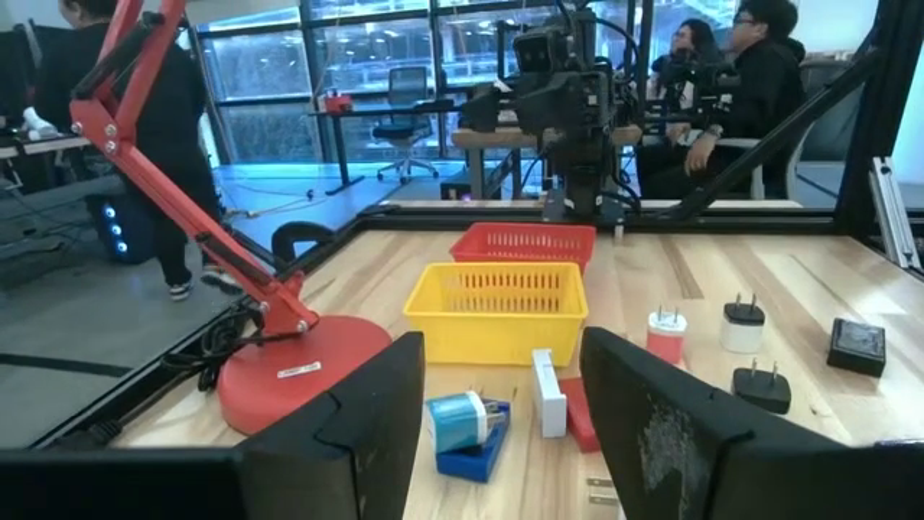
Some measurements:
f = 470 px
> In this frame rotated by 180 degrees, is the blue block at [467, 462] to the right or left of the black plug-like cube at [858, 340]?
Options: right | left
right
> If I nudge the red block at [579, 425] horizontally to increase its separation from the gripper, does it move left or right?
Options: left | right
right
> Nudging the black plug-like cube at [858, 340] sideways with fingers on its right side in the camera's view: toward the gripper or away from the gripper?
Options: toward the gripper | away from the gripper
toward the gripper
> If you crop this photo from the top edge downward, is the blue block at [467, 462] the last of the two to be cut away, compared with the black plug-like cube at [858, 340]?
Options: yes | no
yes
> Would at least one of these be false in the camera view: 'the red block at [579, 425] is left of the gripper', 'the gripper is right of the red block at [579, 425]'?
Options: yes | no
yes
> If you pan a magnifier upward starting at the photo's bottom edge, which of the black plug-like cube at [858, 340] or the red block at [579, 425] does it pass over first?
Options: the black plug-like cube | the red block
the red block
